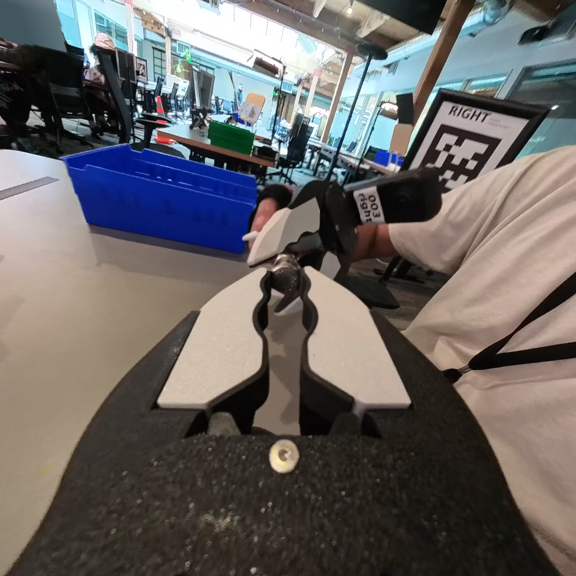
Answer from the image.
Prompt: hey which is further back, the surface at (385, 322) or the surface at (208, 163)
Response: surface at (208, 163)

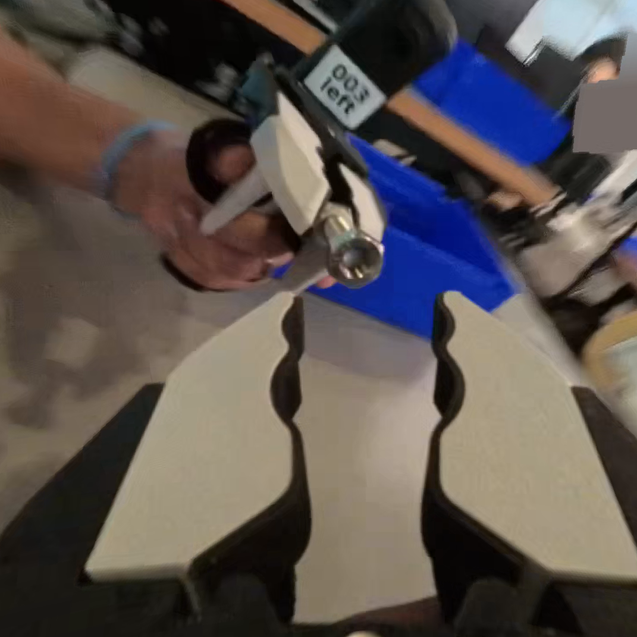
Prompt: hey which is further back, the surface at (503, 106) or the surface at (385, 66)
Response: surface at (503, 106)

